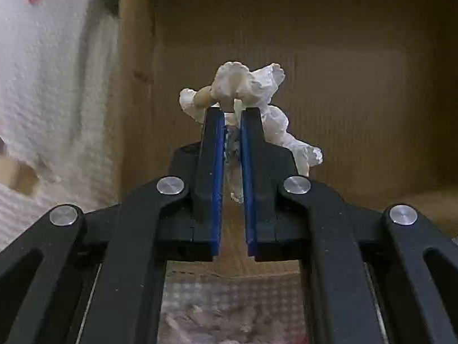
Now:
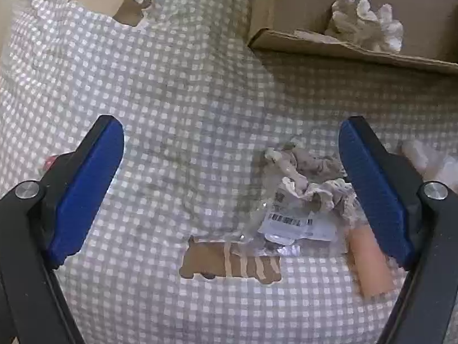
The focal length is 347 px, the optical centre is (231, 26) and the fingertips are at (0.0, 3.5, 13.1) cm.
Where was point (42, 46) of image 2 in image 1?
out of view
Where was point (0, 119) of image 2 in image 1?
out of view
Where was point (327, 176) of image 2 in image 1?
[227, 331]
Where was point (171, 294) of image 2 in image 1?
out of view
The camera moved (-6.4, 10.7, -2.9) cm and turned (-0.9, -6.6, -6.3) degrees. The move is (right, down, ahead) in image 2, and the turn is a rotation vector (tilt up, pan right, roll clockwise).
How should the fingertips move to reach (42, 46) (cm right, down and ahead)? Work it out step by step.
Match in image 1: out of view, so can't triangulate
Depth by eye ≈ 24.2 cm
Right of the camera ≈ -14.7 cm
Down from the camera ≈ 1.6 cm
Offset = (right, down, depth) - fingertips = (-14.7, 1.6, 24.2) - (0.0, 3.5, 13.1) = (-14.7, -1.9, 11.1) cm
Would the fingertips close on that exact spot? no
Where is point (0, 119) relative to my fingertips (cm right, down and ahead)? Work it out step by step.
Match in image 1: out of view, so can't triangulate
Depth by eye ≈ 21.1 cm
Right of the camera ≈ -17.3 cm
Down from the camera ≈ 7.0 cm
Offset = (right, down, depth) - fingertips = (-17.3, 7.0, 21.1) - (0.0, 3.5, 13.1) = (-17.3, 3.5, 8.0) cm
Would the fingertips close on that exact spot? no
